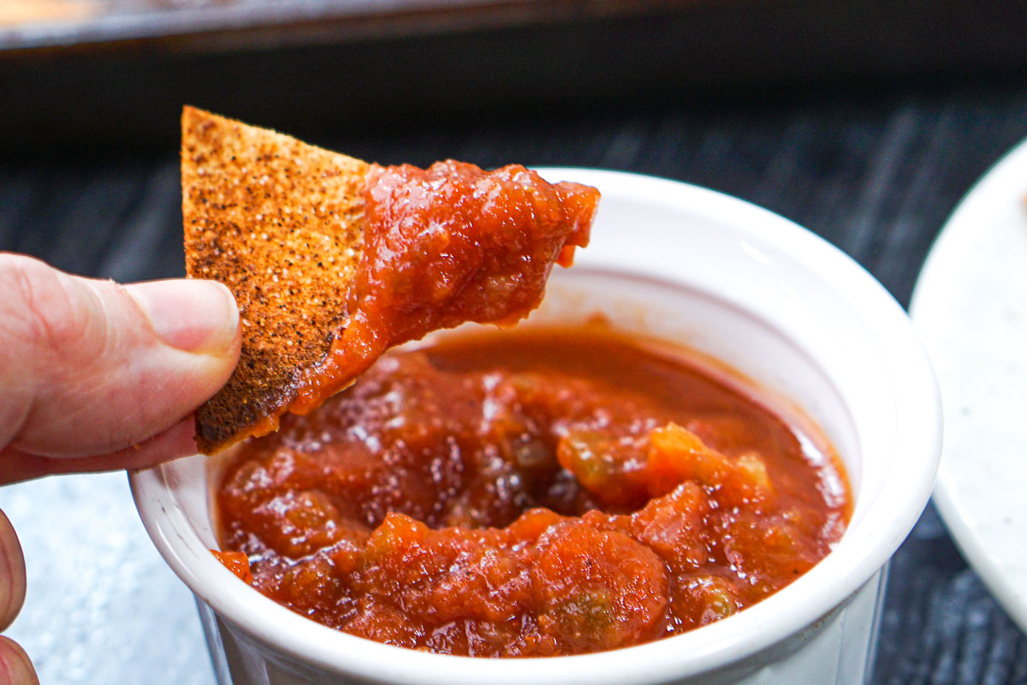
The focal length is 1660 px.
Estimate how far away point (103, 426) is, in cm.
17.3
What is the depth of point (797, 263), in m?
0.20
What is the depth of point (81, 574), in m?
0.24
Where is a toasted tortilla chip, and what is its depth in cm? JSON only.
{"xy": [268, 258], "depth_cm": 18.9}
